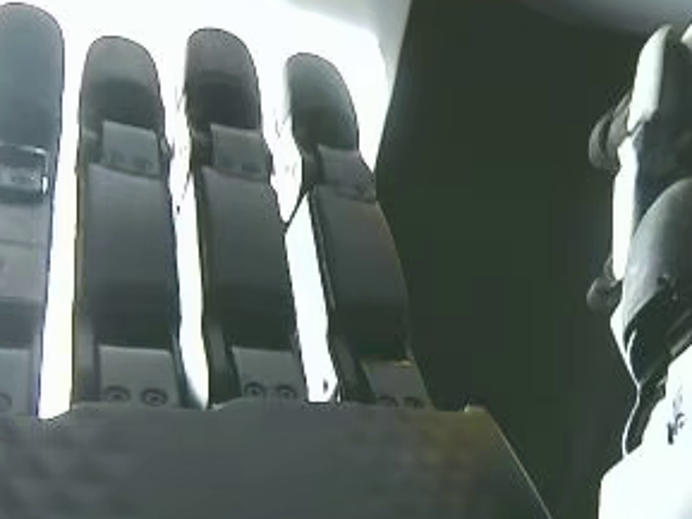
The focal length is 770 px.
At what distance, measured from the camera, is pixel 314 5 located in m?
0.587

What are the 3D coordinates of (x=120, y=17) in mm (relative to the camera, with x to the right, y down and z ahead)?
(-132, -142, 478)

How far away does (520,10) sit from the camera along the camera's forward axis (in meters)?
0.787

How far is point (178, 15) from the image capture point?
506 mm

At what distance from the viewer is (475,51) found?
738mm

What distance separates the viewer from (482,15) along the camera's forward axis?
73.7cm

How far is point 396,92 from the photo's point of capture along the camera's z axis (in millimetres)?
665

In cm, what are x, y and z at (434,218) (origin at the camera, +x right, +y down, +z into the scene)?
(8.3, -3.7, 72.2)

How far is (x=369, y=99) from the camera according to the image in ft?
2.089

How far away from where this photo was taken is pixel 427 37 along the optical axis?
68.4 cm

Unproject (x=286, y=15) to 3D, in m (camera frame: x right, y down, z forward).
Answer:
(-0.042, -0.172, 0.568)

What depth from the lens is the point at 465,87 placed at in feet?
2.399
